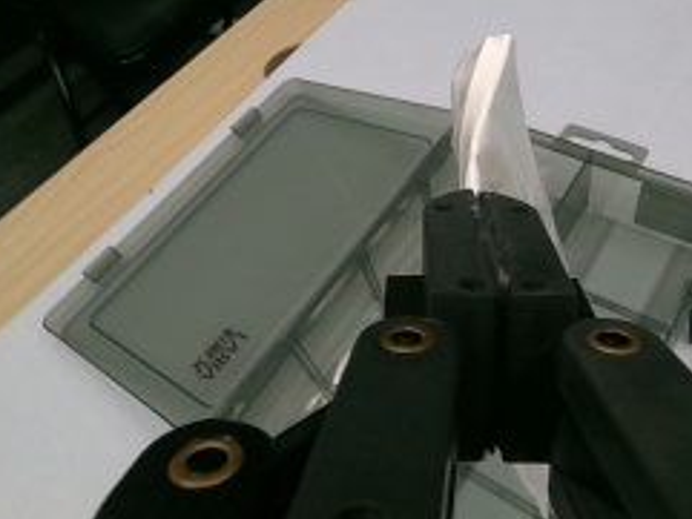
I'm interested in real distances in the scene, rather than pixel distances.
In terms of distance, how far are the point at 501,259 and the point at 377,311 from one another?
21.0 centimetres

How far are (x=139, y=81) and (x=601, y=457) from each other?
1.00 m

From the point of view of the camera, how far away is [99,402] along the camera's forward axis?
31.1 centimetres

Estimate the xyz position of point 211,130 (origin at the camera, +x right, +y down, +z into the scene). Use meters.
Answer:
(-0.089, -0.088, 0.438)

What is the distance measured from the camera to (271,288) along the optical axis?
31.7cm

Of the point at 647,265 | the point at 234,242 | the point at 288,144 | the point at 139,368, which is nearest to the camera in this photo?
the point at 647,265

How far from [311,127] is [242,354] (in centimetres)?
15.0

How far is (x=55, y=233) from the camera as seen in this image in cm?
41.3

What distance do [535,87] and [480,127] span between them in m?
0.27

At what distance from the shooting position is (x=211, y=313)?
1.039 ft

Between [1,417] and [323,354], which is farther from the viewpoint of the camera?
[1,417]

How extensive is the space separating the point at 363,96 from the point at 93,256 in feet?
0.57

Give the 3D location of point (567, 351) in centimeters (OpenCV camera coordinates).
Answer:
(2.6, 1.1, 7.2)

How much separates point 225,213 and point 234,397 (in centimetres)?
12.9

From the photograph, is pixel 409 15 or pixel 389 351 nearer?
pixel 389 351

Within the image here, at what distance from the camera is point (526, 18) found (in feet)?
1.30

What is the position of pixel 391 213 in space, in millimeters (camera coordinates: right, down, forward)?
(22, -21, 291)

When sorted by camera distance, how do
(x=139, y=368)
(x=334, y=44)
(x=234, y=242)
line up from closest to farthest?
(x=139, y=368), (x=234, y=242), (x=334, y=44)

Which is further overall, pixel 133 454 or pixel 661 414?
pixel 133 454

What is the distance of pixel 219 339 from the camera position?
0.30 metres

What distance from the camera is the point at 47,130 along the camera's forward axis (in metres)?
1.52

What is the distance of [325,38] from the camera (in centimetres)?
42.9

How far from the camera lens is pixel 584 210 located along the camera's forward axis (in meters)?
0.30
